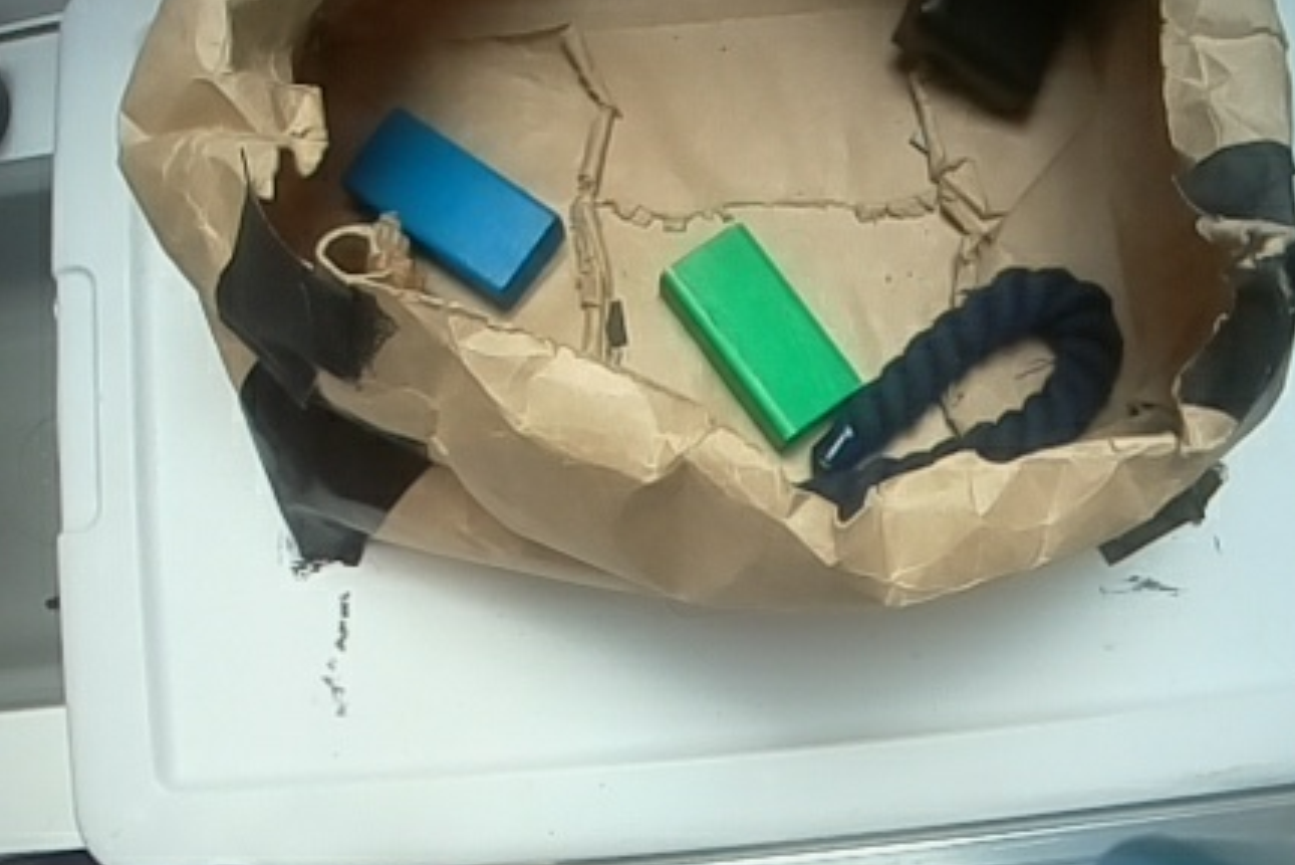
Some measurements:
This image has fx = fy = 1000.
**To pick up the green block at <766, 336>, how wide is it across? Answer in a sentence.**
From the image, the width of the green block at <766, 336> is estimated at 3.4 cm.

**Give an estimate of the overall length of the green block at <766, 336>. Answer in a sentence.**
The length of the green block at <766, 336> is about 6.5 cm.

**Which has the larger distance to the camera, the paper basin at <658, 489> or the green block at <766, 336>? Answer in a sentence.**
Between the paper basin at <658, 489> and the green block at <766, 336>, the greater distance from the camera belongs to the green block.

